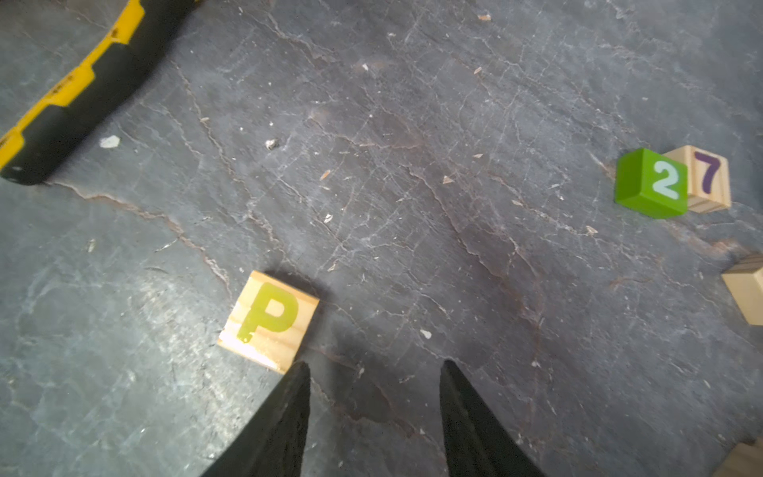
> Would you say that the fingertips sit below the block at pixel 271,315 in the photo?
Yes.
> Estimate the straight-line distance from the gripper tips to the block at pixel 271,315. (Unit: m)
Roughly 0.048 m.
